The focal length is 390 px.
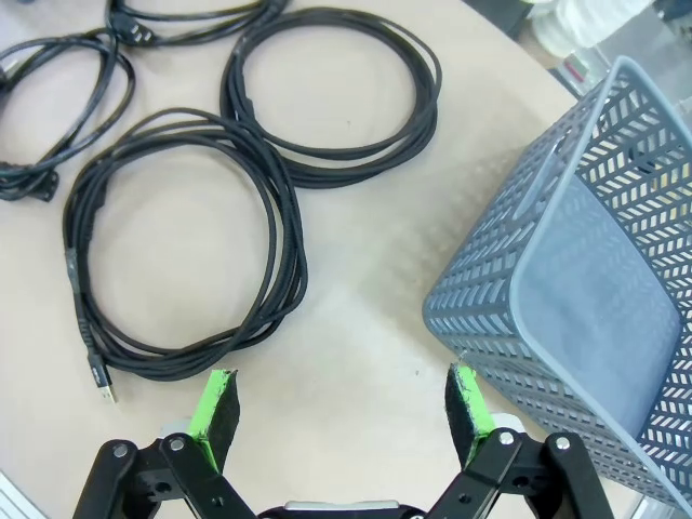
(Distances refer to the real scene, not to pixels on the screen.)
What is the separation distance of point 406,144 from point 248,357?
0.18 m

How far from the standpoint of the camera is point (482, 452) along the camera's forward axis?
0.09 m

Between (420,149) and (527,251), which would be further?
(420,149)

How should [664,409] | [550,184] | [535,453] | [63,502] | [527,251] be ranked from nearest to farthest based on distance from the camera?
[535,453], [527,251], [550,184], [63,502], [664,409]

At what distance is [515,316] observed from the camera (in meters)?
0.14

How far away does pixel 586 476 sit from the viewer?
7.1 centimetres

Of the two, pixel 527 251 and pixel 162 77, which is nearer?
pixel 527 251

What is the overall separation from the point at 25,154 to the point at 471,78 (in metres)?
0.38

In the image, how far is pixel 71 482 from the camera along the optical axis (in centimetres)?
20.4

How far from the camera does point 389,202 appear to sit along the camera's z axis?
274 millimetres

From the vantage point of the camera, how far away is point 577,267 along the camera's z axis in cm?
29.6

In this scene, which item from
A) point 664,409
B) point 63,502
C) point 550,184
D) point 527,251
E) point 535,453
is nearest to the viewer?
point 535,453

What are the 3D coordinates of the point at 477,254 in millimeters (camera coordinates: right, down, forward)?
(77, -8, 220)

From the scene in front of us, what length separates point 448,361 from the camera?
0.873 ft

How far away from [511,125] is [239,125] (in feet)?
0.75

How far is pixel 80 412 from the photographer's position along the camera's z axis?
0.21m

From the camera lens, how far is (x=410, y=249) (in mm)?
273

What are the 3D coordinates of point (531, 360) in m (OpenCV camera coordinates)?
(0.085, 0.042, 0.161)

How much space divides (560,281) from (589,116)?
158 mm

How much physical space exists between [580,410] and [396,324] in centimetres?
13.5

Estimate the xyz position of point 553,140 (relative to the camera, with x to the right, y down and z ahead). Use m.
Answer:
(0.134, -0.083, 0.219)

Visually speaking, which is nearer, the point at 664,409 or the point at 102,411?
the point at 102,411

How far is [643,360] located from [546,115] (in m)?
0.26
